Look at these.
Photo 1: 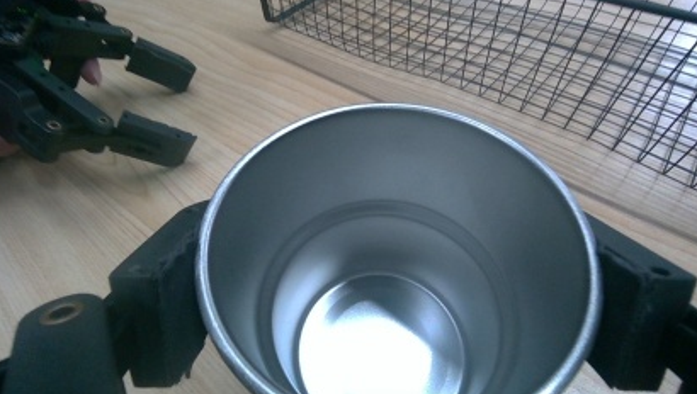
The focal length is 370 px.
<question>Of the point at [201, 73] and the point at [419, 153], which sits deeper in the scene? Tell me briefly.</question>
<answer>The point at [201, 73] is further.</answer>
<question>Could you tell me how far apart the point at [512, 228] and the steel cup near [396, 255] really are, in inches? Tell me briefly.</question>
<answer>It comes to 1.7 inches.</answer>
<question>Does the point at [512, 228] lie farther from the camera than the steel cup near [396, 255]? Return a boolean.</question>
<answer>False</answer>
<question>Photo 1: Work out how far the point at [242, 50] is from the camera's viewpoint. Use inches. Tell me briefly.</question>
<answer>It's about 11.9 inches away.</answer>
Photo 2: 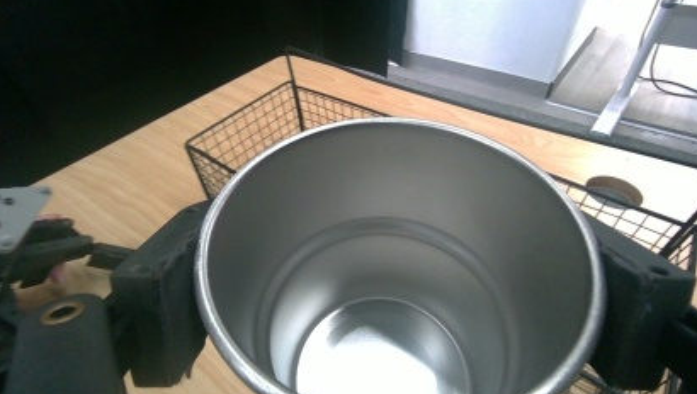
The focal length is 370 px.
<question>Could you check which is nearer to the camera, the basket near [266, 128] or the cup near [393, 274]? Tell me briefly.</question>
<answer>It looks like the cup is nearer.</answer>
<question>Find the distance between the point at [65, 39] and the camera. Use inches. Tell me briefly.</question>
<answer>About 37.7 inches.</answer>
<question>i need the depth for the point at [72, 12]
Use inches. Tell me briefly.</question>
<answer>Around 37.3 inches.</answer>
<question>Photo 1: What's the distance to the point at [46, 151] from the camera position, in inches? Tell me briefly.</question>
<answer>About 6.5 inches.</answer>
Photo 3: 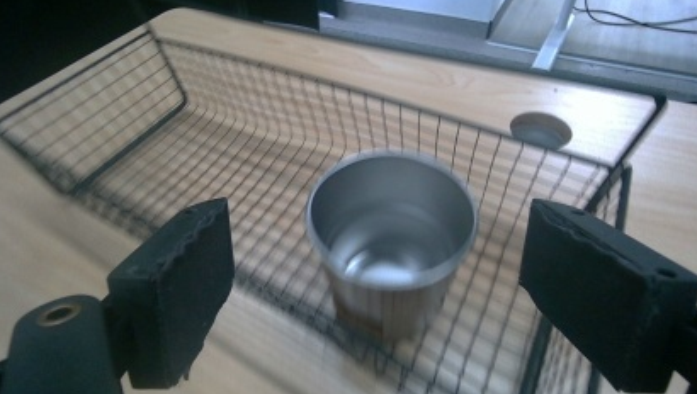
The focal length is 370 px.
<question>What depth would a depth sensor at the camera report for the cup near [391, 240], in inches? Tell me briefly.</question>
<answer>Maybe 9.2 inches.</answer>
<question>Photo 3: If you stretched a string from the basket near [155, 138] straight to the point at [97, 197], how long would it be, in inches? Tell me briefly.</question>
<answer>Roughly 3.1 inches.</answer>
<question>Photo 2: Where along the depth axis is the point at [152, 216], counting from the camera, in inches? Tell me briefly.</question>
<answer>Close to 15.3 inches.</answer>
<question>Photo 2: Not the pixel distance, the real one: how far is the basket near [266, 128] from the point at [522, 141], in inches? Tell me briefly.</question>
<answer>~12.8 inches</answer>
